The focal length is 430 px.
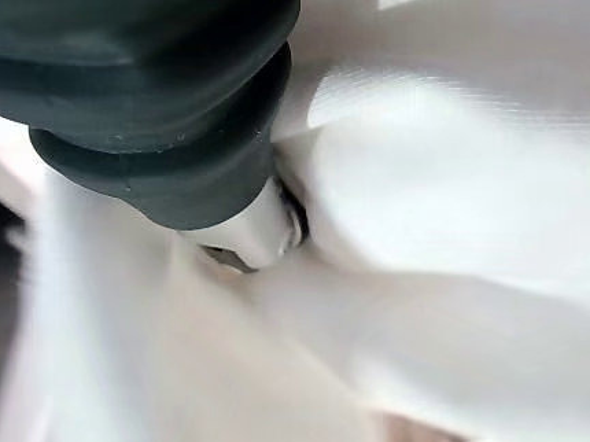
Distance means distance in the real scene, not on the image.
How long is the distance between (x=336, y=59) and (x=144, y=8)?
0.03m

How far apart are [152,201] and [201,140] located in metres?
0.01

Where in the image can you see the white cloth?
(546,184)

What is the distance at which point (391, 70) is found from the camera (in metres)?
0.07

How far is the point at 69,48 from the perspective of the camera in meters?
0.05

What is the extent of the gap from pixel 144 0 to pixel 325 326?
0.08 meters

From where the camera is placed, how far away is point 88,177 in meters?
0.06

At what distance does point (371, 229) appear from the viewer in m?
0.09

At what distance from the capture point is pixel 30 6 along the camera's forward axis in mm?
43

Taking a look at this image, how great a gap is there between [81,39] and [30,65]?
11mm

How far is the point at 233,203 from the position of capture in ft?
0.23

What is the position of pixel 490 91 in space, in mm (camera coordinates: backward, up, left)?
(-64, 20, -30)

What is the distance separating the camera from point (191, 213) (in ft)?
0.23

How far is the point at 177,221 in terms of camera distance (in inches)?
2.78

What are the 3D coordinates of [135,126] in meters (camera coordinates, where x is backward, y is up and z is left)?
(-0.056, 0.012, 0.020)
